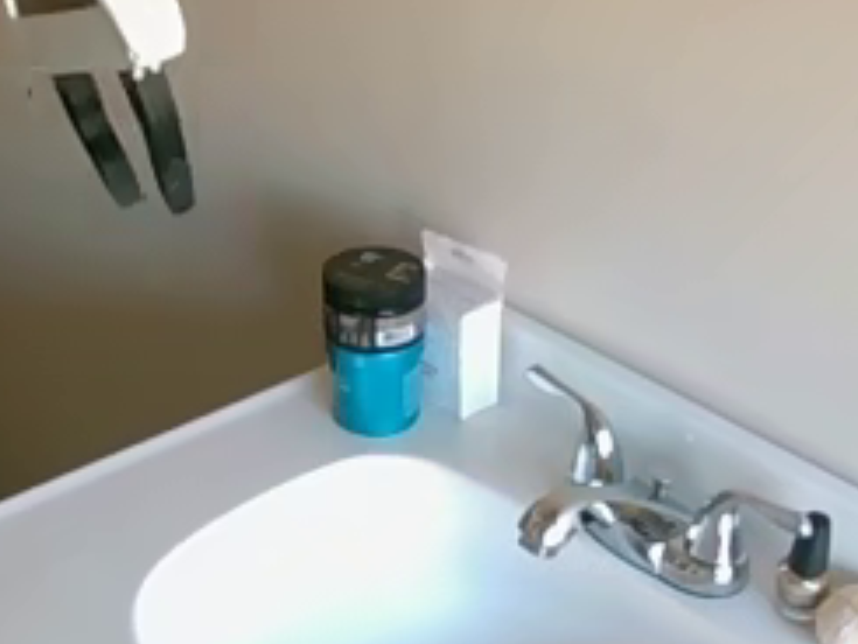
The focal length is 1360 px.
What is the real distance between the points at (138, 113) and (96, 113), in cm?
9.8
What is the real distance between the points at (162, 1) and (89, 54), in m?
0.070
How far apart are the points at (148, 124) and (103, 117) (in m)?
0.096
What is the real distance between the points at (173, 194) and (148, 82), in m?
0.075
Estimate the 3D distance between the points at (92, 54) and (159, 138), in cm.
6.4
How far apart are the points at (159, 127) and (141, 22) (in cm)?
8.1
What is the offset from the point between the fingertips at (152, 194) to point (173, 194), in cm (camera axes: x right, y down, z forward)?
2.4, 0.8, -4.0
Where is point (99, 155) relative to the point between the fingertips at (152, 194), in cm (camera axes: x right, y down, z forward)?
-4.0, -3.0, 1.3
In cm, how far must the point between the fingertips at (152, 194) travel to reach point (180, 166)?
5.4
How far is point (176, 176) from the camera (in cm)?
89.7
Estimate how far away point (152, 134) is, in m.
0.876
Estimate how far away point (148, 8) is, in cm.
81.3
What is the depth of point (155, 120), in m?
0.874
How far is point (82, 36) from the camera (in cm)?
85.1
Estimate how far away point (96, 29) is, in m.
0.828
